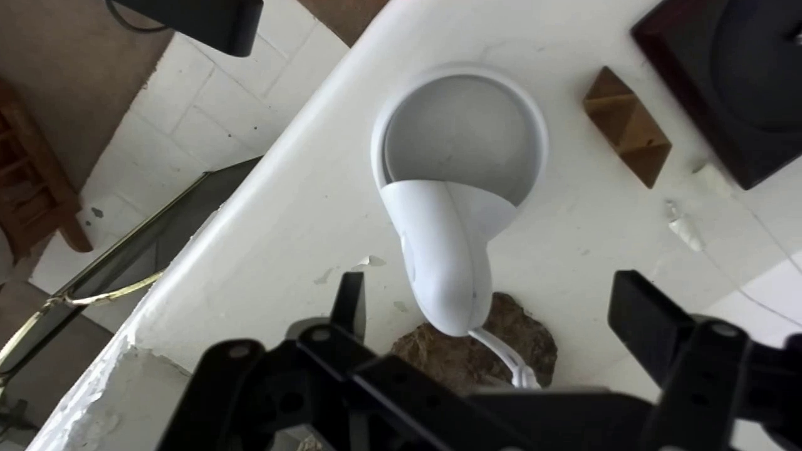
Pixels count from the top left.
**How long is the brown faceted block at (x=626, y=128) in reality, in cm?**
5.9

**How far would I have to move to get from the dark tray at (x=689, y=101) to the white gaming controller at (x=446, y=257) in a straight line, in cm?**
16.2

**So how far away from us is the dark tray at (x=689, y=101) in this picture, in cm?**
23.4

